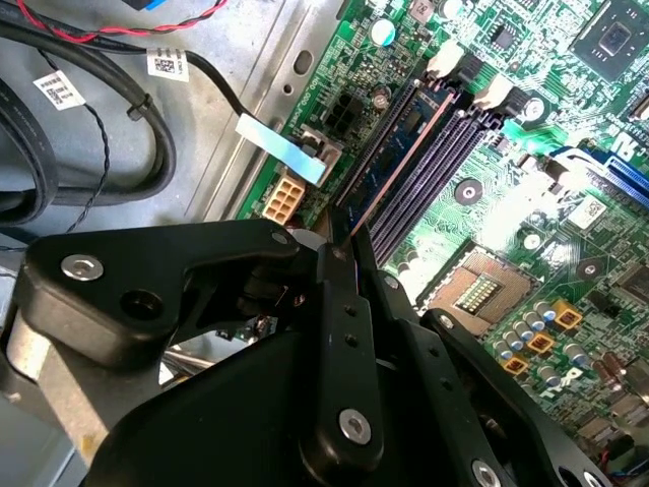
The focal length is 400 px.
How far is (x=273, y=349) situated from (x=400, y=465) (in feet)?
0.102

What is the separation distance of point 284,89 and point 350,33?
0.114 ft

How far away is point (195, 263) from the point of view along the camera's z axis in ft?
0.274

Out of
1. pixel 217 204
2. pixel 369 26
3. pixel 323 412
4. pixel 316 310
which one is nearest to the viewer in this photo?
pixel 323 412

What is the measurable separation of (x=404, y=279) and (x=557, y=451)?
115 mm

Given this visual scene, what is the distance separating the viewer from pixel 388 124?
0.152 metres

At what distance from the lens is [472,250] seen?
18.3 centimetres

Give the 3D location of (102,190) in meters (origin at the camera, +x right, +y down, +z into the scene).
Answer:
(-0.097, -0.023, 0.174)

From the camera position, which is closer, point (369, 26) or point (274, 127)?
point (369, 26)

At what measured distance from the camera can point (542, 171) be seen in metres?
0.167

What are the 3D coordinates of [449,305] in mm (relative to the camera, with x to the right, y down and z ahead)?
(61, 30, 197)

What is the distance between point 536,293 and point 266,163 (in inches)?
5.66

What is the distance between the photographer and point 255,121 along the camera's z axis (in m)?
0.144

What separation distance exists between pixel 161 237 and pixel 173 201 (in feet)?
0.368

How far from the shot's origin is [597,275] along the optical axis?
0.627 ft

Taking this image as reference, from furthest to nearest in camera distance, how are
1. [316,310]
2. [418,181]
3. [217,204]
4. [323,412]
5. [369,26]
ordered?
[217,204] > [418,181] > [369,26] > [316,310] > [323,412]

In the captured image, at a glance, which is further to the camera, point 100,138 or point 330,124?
point 100,138

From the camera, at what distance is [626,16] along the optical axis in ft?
0.461

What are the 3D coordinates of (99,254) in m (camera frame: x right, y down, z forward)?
(-0.041, 0.002, 0.072)

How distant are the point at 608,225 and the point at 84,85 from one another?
232mm

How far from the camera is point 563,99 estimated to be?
0.503 ft

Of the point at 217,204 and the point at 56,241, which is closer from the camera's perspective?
the point at 56,241

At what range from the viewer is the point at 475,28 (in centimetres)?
14.2
